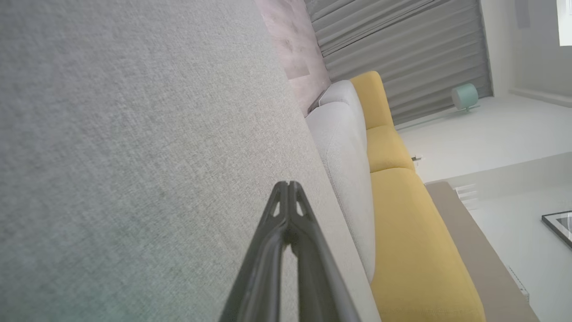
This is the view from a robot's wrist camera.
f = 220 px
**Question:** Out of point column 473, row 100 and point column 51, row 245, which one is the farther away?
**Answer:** Point column 473, row 100.

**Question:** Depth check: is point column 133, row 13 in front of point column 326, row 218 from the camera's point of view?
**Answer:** Yes.

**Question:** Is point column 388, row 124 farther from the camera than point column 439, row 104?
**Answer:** No.

